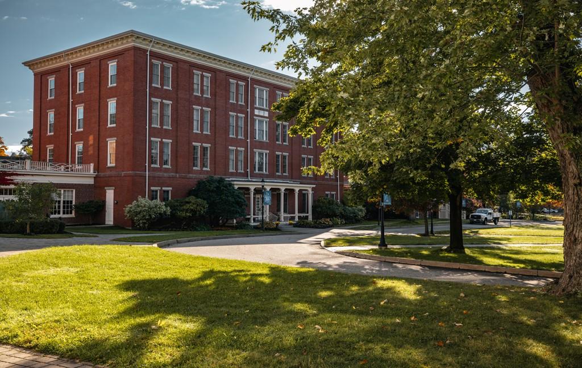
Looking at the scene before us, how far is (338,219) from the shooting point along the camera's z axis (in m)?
45.0

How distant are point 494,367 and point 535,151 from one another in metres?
12.8

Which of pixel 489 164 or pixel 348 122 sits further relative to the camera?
pixel 489 164

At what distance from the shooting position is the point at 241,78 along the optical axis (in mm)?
44875

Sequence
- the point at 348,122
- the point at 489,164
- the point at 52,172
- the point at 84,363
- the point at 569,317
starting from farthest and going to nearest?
the point at 52,172, the point at 489,164, the point at 348,122, the point at 569,317, the point at 84,363

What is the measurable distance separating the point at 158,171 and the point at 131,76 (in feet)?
25.4

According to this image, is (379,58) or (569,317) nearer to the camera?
(569,317)

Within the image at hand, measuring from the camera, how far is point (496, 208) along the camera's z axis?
69.4m

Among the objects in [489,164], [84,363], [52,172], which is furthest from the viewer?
[52,172]

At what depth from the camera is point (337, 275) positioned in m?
11.4

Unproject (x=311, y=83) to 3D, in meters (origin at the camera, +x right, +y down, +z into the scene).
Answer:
(0.50, -2.49, 11.44)

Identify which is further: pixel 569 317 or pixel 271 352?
pixel 569 317

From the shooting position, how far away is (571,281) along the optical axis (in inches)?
353

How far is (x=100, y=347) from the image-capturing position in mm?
5578

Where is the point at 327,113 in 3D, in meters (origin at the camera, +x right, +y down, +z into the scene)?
(1.35, -2.59, 16.98)

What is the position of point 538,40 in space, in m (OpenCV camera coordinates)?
(4.96, -2.87, 9.26)

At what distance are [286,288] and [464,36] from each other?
18.9ft

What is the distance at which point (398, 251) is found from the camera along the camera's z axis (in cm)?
1852

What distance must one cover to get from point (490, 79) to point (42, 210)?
80.0 feet

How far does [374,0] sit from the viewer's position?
9.35 metres

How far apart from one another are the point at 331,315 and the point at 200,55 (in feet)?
121

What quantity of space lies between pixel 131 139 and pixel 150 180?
11.6 feet

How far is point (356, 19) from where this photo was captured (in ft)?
30.5
